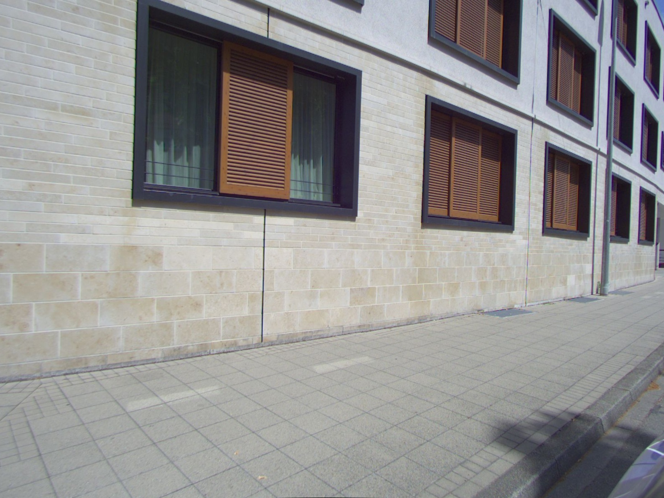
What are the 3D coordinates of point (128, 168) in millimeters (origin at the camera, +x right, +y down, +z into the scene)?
(-2129, -808, 4291)

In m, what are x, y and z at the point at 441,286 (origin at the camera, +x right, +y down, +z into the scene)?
(1.93, 0.64, 7.27)

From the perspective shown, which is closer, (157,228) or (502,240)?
(157,228)

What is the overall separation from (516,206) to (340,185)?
448 cm

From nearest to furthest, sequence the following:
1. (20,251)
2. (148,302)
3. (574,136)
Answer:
(20,251), (148,302), (574,136)

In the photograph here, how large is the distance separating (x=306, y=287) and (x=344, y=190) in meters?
1.60

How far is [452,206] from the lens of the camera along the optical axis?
767cm

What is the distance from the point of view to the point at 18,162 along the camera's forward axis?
3.75 m

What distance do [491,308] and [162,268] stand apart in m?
6.41

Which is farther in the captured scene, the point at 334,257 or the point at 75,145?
the point at 334,257

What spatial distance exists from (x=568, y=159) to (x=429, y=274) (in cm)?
652

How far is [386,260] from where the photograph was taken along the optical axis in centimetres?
643

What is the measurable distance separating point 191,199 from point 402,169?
11.1 ft

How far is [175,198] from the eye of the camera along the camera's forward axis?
4510 millimetres

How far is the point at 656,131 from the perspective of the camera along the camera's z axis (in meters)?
17.5

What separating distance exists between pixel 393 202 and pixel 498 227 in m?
3.02

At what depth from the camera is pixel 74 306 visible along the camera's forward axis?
4.03 meters

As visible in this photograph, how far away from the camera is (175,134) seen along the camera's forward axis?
5.13 meters

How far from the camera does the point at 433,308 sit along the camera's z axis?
7.12 m

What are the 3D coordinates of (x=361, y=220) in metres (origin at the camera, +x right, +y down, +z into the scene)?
(0.44, -0.41, 6.12)

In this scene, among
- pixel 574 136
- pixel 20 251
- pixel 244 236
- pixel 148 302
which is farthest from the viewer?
pixel 574 136

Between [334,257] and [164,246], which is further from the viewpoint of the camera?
[334,257]

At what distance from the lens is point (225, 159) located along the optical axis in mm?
5036
